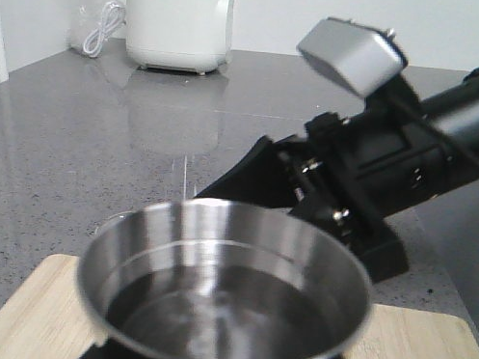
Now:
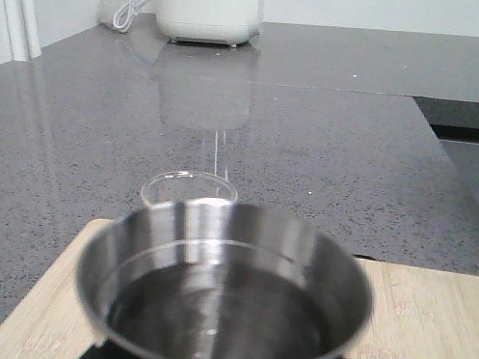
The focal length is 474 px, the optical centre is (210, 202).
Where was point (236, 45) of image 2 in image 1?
[205, 73]
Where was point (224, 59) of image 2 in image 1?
[192, 87]
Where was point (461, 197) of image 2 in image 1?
[412, 229]
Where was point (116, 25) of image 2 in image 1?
[86, 50]
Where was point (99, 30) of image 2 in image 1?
[69, 54]
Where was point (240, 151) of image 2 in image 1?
[203, 181]
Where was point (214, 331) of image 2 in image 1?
moved
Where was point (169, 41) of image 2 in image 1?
[138, 68]
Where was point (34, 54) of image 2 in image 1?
[1, 78]
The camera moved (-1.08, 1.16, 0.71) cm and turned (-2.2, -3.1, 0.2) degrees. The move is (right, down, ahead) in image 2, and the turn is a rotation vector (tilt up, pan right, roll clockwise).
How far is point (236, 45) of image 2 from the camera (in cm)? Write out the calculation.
Same point in image 1: (205, 73)
Lens distortion: small
With the camera's turn undone = (205, 73) rotated by (2.2, 3.1, -0.2) degrees = (230, 53)
Shift in y = 53 - 45 = 8 px, too small to triangulate
Depth ~ 95.2 cm
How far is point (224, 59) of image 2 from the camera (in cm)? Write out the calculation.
Same point in image 1: (192, 87)
Lens distortion: small
With the camera's turn undone = (192, 87) rotated by (2.2, 3.1, -0.2) degrees = (217, 68)
Shift in y = 68 - 59 = 9 px, too small to triangulate
Depth ~ 84.7 cm
